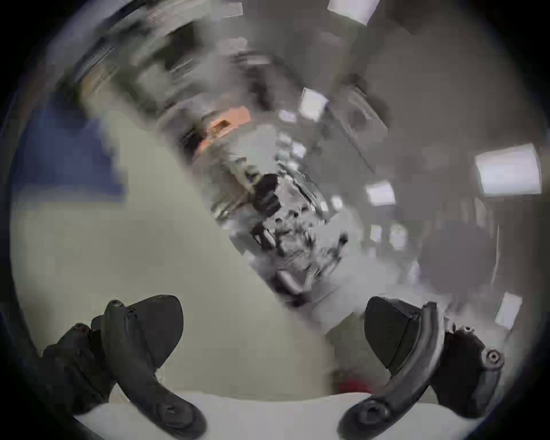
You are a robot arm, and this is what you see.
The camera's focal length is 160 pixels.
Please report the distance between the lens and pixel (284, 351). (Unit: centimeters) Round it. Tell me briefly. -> Looks like 45 centimeters.
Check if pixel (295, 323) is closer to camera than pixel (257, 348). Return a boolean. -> false
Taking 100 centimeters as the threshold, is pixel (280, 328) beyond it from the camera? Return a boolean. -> false
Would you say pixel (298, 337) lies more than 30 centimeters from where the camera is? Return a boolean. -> true
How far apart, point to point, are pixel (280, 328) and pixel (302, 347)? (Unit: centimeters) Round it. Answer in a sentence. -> It comes to 13 centimeters.
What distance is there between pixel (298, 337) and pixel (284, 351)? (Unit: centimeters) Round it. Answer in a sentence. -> It's about 16 centimeters.
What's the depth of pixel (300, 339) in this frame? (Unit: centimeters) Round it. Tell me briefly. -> About 57 centimeters from the camera.
